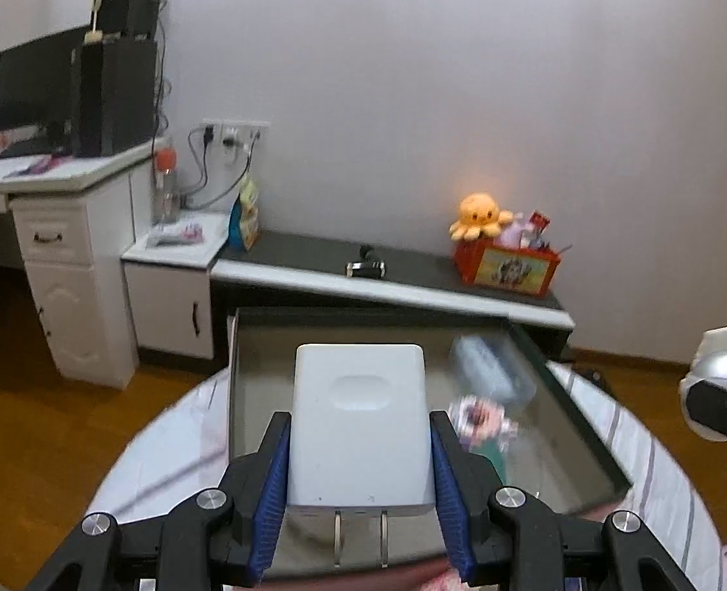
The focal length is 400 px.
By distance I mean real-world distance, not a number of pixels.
The straight-line distance between the spot at pixel (x=456, y=470) and the spot at pixel (x=587, y=243) is 1.7 meters.
The straight-line distance between the spot at pixel (x=389, y=54) and the spot at pixel (x=195, y=20) is 0.7 meters.
The straight-line distance between the spot at pixel (x=369, y=136) and the spot at pixel (x=530, y=134) is 0.6 meters.
Measured from the camera, the spot at pixel (x=369, y=136) is 1.3 meters away.
The camera's distance to the spot at pixel (x=195, y=20) comes out to 1.0 meters.
The spot at pixel (x=587, y=243) is at a depth of 1.5 meters.
